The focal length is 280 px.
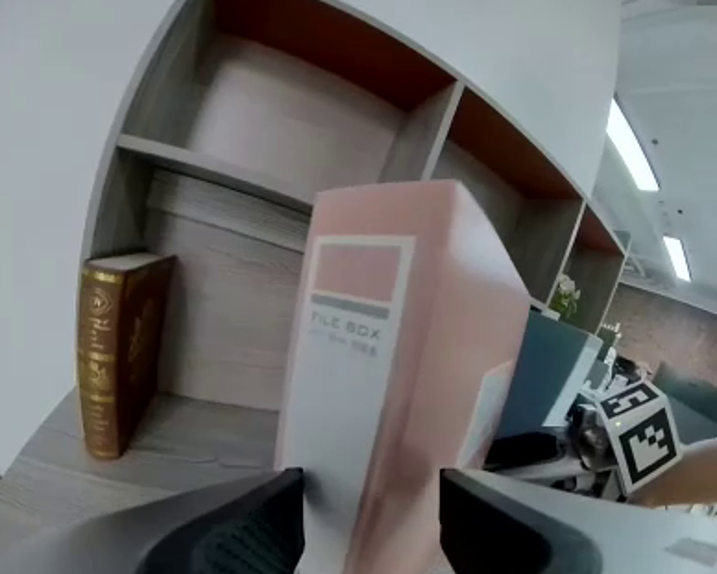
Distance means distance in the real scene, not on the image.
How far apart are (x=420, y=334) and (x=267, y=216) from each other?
351 millimetres

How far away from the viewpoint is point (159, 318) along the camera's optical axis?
33.7 centimetres

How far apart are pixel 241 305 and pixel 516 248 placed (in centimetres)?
51.3

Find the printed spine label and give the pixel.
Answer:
(352, 303)

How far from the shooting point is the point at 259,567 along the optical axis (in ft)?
0.16

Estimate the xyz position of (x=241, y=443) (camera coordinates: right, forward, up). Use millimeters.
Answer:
(-171, 339, -217)

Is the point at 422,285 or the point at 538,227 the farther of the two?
the point at 538,227

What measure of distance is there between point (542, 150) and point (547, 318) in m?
0.25

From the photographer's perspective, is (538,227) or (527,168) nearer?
(527,168)

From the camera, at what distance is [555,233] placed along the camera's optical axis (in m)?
0.45

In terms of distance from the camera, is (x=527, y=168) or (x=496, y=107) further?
(x=527, y=168)

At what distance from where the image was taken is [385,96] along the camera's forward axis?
394mm

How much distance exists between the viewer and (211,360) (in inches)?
15.69

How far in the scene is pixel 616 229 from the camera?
3.18 meters

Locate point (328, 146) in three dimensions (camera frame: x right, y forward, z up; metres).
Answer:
(-0.044, 0.396, 0.205)

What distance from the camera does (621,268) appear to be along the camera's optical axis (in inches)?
19.93

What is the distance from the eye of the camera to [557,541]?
0.03 metres

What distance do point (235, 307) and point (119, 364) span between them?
0.621 ft
